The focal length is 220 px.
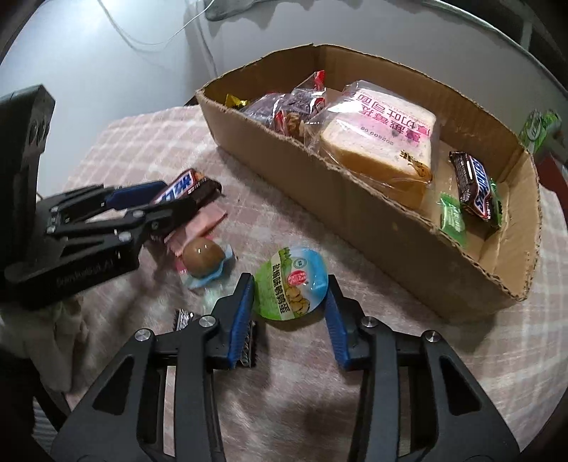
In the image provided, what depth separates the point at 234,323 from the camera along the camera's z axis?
0.259 feet

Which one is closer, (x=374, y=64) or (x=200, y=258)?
(x=200, y=258)

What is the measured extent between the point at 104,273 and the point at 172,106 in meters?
0.61

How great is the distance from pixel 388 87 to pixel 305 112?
0.421 feet

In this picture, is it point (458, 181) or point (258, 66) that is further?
point (258, 66)

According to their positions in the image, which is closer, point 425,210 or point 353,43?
point 425,210

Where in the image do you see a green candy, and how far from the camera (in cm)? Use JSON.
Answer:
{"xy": [452, 216], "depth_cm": 12.1}

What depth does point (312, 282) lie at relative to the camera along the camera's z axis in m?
0.11

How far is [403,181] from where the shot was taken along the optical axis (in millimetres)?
116

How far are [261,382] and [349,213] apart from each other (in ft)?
0.34

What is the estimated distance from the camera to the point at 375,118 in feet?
0.44

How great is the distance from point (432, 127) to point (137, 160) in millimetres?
312

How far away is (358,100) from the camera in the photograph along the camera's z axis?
0.464 feet

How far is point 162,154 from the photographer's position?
212 millimetres

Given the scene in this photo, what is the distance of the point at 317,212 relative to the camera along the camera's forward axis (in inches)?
5.41

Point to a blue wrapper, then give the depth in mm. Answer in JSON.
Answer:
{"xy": [204, 261], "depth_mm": 127}

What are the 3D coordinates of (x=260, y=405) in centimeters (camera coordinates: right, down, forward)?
(-1.4, 10.1, 9.1)

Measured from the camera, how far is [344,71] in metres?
0.20

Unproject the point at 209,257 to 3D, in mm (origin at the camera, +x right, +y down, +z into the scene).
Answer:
(-46, 20, 129)

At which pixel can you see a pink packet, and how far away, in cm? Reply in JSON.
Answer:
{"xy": [205, 222], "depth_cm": 15.3}

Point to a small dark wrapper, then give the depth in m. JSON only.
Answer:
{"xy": [183, 317], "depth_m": 0.118}

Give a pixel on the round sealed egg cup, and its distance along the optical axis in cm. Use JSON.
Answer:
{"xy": [293, 283], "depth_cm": 10.8}
